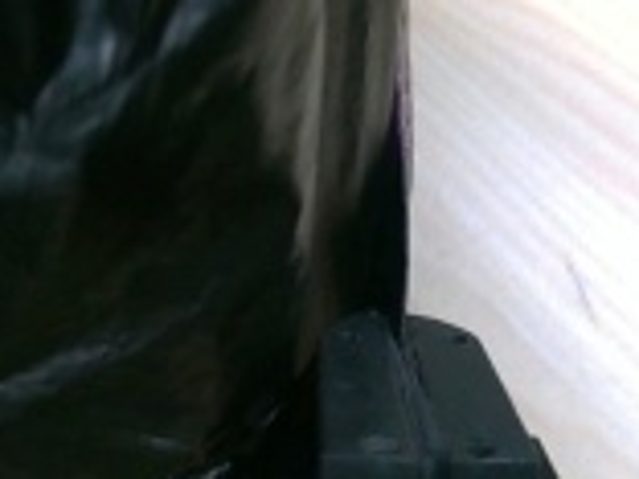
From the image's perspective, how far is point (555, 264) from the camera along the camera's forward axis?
30.0 cm

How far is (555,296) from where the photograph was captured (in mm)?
294

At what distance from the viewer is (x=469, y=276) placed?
302 mm

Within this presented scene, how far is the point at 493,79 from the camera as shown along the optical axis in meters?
0.340

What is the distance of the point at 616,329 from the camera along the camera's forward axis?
0.940 feet

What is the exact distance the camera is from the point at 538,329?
0.290 meters

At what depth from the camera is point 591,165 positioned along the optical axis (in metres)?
0.316

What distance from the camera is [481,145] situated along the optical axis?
0.326m

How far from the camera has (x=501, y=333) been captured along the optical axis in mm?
291

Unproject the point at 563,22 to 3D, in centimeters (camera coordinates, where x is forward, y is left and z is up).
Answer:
(34.9, -9.3, 8.2)
